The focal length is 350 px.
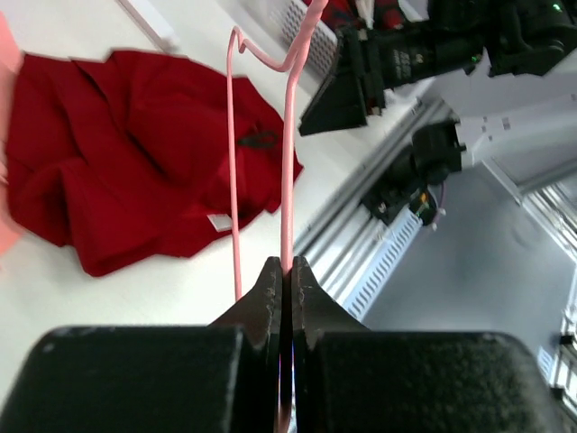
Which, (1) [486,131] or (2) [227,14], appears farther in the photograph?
(2) [227,14]

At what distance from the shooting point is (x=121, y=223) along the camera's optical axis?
1.187 feet

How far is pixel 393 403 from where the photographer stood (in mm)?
30

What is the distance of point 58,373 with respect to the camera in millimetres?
31

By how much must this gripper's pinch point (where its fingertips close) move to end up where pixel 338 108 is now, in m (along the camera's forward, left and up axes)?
(0.244, -0.054, 0.141)

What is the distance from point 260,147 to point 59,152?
9.29 inches

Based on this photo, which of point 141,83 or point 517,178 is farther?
point 517,178

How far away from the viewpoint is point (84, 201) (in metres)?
0.354

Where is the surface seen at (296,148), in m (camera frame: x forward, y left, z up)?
(0.601, -0.008, 0.121)

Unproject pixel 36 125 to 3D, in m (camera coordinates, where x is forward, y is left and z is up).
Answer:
(0.393, 0.288, 0.105)

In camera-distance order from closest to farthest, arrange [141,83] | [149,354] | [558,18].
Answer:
[149,354] → [558,18] → [141,83]

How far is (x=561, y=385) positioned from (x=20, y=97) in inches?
39.08

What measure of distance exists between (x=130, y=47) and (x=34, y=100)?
189mm

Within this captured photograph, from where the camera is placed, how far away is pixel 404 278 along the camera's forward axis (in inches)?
23.53

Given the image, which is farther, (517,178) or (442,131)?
(517,178)

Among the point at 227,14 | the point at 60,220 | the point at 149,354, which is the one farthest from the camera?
the point at 227,14

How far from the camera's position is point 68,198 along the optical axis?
353mm

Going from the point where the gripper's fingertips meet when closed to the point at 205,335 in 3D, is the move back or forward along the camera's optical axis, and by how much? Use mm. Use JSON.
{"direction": "back", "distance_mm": 116}

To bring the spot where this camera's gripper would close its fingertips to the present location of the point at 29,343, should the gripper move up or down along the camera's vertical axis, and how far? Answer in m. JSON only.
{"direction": "down", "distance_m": 0.108}

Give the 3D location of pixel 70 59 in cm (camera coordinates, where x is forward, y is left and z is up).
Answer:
(44.8, 28.4, 20.5)

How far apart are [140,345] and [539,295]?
0.906 m

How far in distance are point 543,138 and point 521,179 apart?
39.8 cm

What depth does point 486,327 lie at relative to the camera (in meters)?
0.642

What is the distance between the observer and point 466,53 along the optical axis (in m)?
0.351

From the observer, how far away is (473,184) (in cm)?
77.6

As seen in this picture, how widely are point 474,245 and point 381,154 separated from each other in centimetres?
26.4

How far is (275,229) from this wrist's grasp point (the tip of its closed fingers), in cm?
38.0
